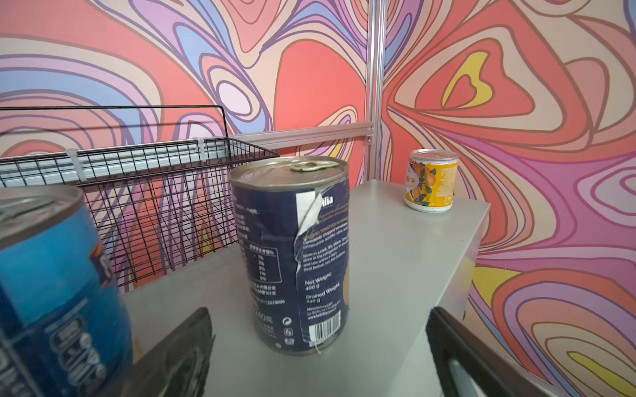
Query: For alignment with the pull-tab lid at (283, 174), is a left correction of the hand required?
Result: Yes.
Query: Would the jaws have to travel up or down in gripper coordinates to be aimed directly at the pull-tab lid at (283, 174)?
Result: Up.
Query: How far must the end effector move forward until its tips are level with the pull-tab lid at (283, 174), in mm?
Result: 58 mm.
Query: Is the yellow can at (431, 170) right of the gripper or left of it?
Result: Right.
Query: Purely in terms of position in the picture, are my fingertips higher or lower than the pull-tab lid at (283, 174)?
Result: Lower.
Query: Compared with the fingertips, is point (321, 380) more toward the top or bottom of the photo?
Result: Bottom.
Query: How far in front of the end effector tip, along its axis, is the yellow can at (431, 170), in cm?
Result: 22.0 cm.
